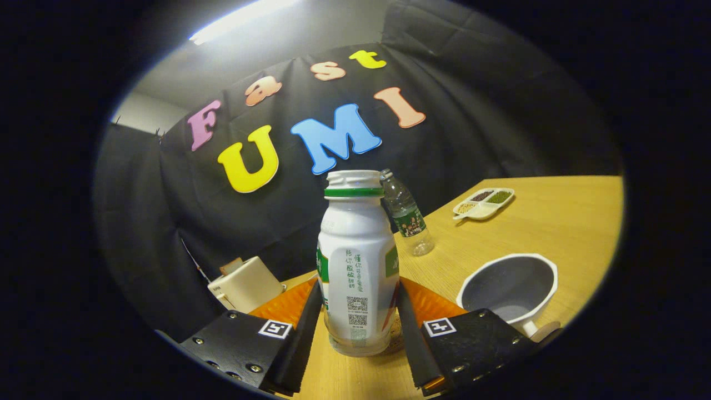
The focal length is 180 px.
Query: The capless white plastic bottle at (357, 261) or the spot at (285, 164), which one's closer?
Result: the capless white plastic bottle at (357, 261)
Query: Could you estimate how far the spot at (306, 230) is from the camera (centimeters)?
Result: roughly 69.9 cm
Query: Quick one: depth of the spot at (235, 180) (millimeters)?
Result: roughly 655 mm
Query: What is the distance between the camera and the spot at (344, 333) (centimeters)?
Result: roughly 10.1 cm
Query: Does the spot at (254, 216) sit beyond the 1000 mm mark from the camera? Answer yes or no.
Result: no
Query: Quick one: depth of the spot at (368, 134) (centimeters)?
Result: roughly 72.0 cm
